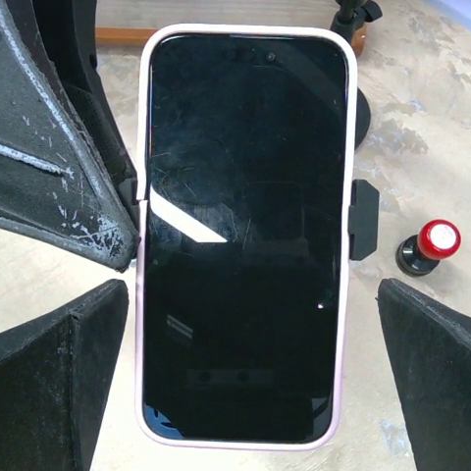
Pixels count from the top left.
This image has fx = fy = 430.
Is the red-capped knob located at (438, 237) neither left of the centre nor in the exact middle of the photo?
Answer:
yes
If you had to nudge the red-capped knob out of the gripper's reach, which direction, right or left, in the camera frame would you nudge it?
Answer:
right
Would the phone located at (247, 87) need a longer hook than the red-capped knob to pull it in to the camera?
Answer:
no
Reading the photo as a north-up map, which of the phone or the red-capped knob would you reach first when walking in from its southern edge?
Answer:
the red-capped knob
